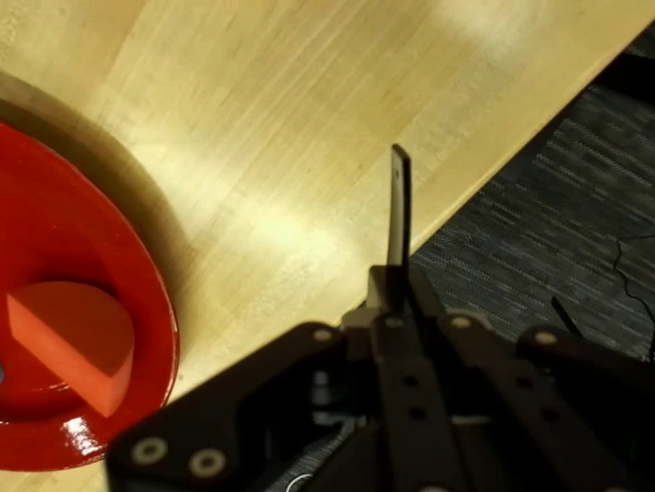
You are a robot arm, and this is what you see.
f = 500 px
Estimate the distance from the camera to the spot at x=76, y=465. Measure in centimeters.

34.8

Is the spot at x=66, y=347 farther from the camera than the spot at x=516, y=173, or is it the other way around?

spot at x=516, y=173

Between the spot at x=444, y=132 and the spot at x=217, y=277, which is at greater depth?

spot at x=217, y=277

